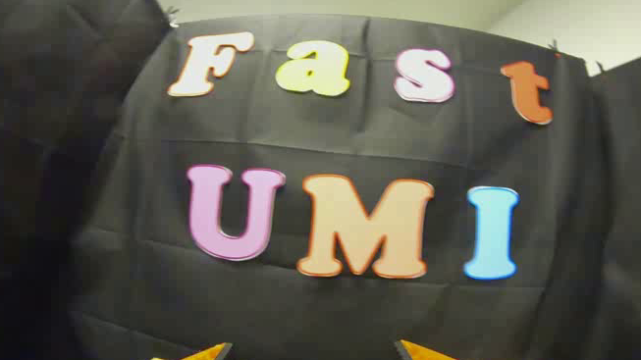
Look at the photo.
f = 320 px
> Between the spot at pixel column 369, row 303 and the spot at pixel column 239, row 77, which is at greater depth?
the spot at pixel column 239, row 77
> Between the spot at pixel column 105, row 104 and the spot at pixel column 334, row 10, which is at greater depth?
the spot at pixel column 334, row 10
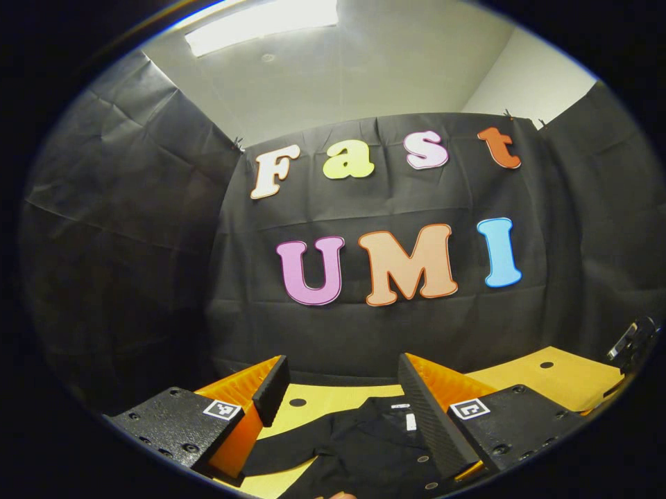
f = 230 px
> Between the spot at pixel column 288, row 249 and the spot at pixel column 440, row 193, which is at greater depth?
the spot at pixel column 288, row 249
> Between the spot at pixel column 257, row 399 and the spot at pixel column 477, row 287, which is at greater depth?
the spot at pixel column 477, row 287
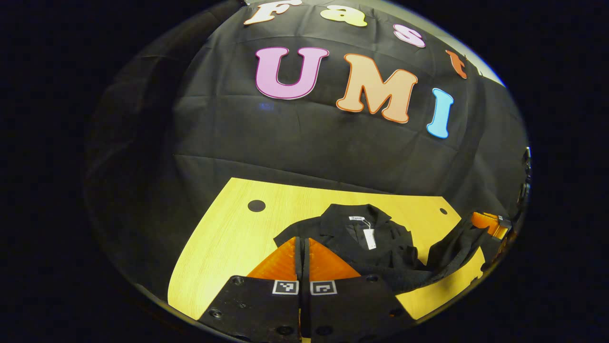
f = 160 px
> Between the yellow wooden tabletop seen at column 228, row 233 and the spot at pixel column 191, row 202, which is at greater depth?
the spot at pixel column 191, row 202
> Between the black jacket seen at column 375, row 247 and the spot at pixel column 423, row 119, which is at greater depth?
the spot at pixel column 423, row 119
